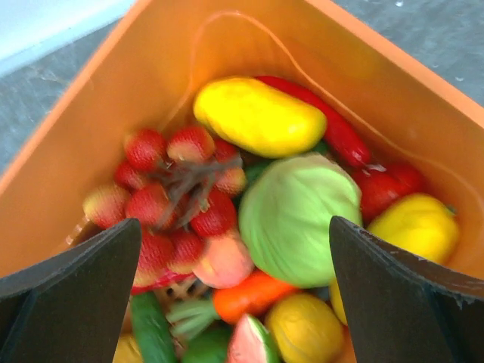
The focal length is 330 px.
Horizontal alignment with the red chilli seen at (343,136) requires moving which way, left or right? Right
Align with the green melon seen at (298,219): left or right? Right
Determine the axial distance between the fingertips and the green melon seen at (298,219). 36 millimetres
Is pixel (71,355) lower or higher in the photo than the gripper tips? Lower
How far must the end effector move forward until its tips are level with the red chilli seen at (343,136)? 128 millimetres
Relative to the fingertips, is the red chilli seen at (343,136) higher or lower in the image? Higher
